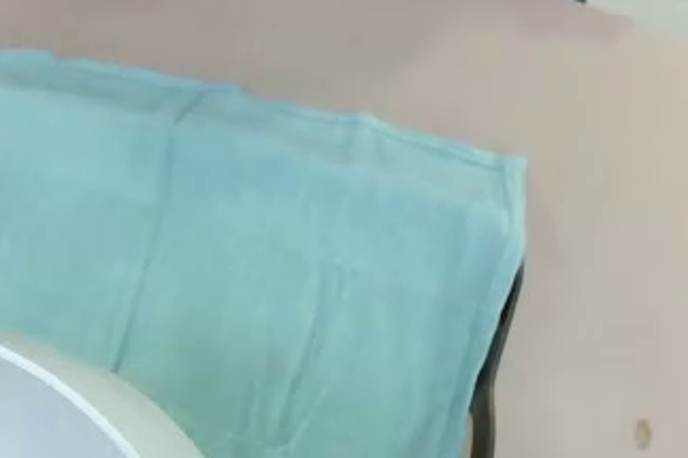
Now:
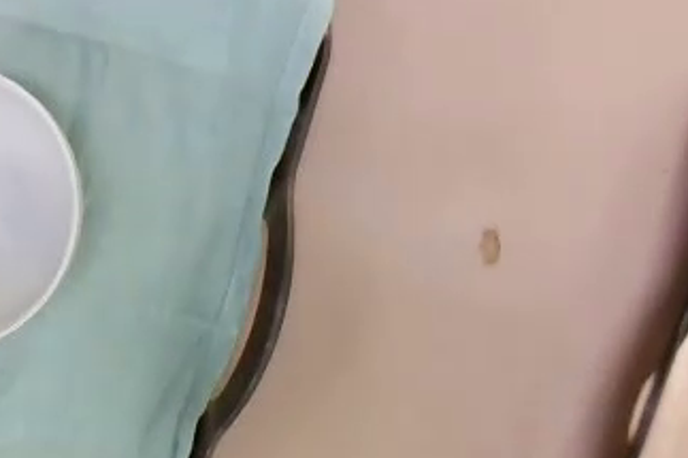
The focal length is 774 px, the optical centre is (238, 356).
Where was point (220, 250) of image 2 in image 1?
[430, 438]
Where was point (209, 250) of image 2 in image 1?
[422, 438]
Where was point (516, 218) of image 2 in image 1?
[661, 409]
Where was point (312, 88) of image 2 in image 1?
[509, 308]
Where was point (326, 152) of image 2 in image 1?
[514, 359]
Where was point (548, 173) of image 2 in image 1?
[686, 372]
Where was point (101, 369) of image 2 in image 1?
out of view
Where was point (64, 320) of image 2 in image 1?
out of view
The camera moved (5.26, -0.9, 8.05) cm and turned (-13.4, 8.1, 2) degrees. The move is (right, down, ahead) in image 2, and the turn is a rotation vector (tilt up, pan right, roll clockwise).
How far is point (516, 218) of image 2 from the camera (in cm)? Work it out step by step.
Match in image 1: (661, 409)
Lens distortion: too large to triangulate
Depth by eye ≈ 33.6 cm
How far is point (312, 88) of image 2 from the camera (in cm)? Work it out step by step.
Match in image 1: (509, 308)
Lens distortion: too large to triangulate
Depth by eye ≈ 30.6 cm
